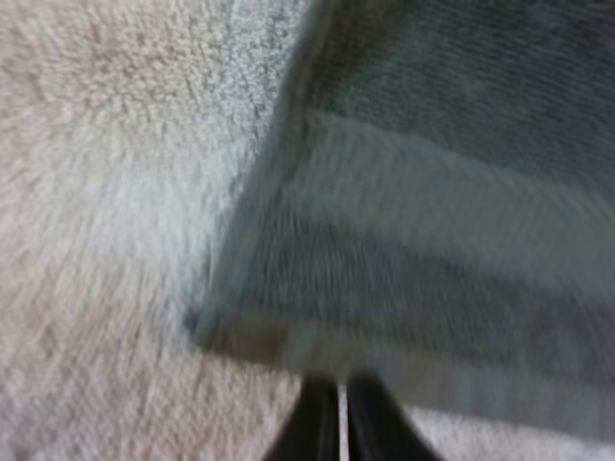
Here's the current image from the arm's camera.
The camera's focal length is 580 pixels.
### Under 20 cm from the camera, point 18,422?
yes

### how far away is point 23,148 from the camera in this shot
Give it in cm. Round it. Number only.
13

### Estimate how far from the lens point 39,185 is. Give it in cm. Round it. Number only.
13

